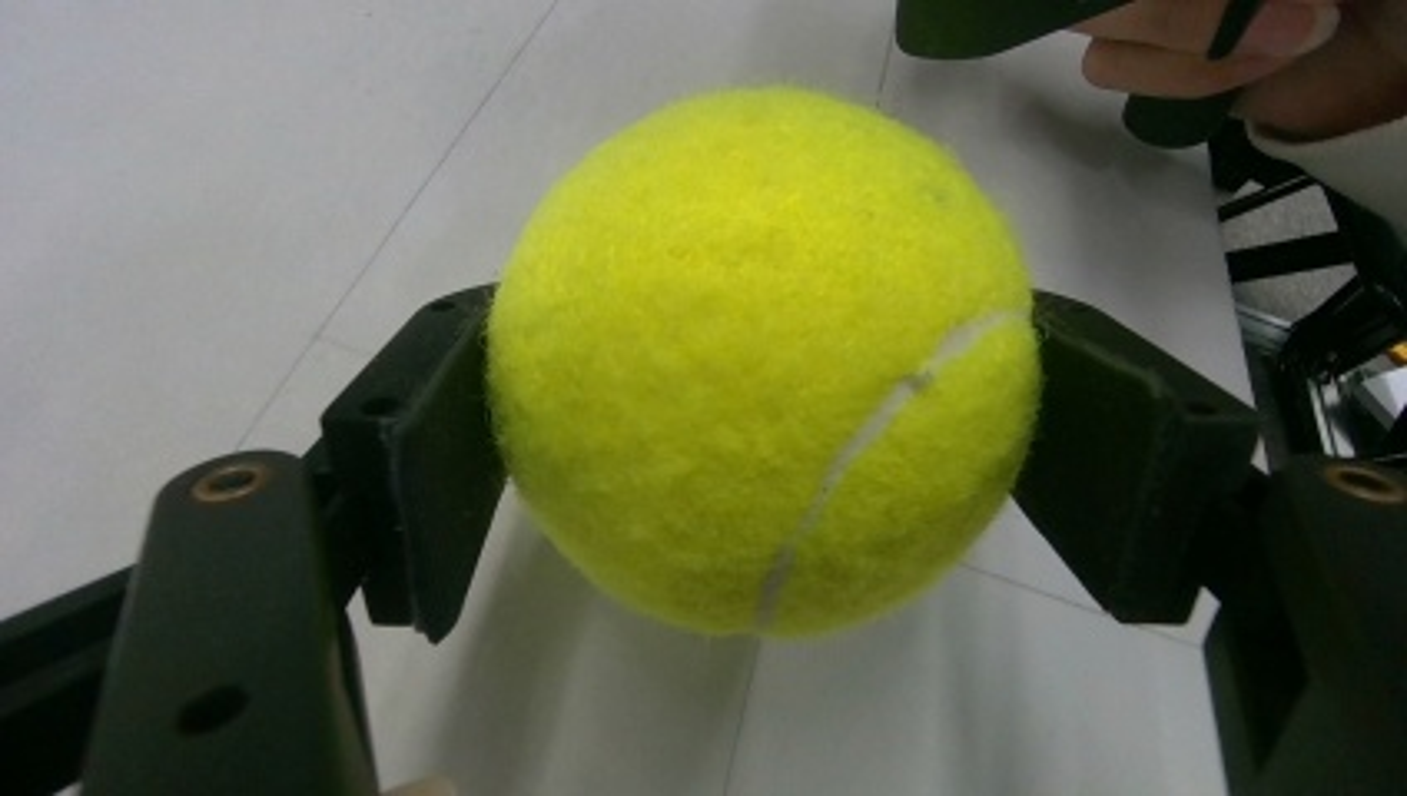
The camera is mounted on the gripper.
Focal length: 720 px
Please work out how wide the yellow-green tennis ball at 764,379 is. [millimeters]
Around 53 millimeters
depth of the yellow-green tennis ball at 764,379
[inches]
Around 2.2 inches
